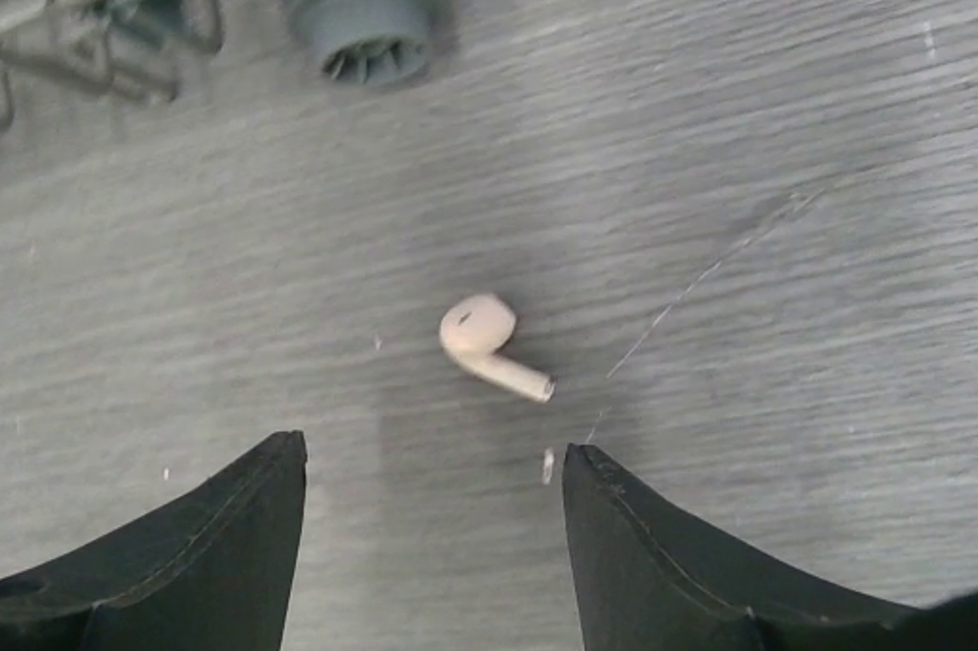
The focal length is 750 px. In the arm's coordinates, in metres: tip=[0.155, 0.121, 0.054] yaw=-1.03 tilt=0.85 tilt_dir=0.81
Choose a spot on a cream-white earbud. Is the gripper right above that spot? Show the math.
Cream-white earbud: pixel (478, 325)
Where the gripper would land: (485, 437)
Gap right in the image: about 0.000 m
Gap up in the image: about 0.028 m
Image right, in the arm's axes = (cos(yaw), sin(yaw)) = (cos(-1.03), sin(-1.03)) = (0.515, -0.857)
Image up, in the arm's axes = (-sin(yaw), cos(yaw)) = (0.857, 0.515)
Move = gap right * image right + gap up * image up = 0.000 * (0.515, -0.857) + 0.028 * (0.857, 0.515) = (0.024, 0.014) m
Goal = tip + move = (0.155, 0.121) + (0.024, 0.014) = (0.179, 0.135) m
Distance to move = sqrt(0.024^2 + 0.014^2) = 0.028 m
Lined up (within 0.02 m)? 0.028 >= 0.02, so no
